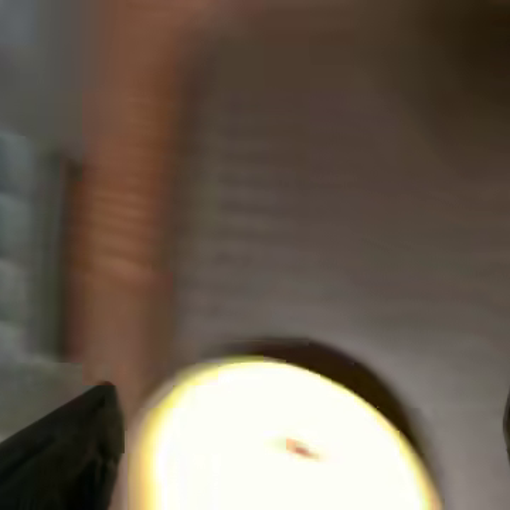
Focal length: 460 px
Q: Should the TCP slide left or right to align with the plate at <279, 439>?
A: That's left.
Q: by how far is the plate at <279, 439> above or below the gripper axis in the wrist cam image
A: Moving 16.7 centimeters down aligns it.
Q: 40 centimeters forward along the gripper axis — would that still leave it short of the plate at <279, 439>? Yes or no?
A: no
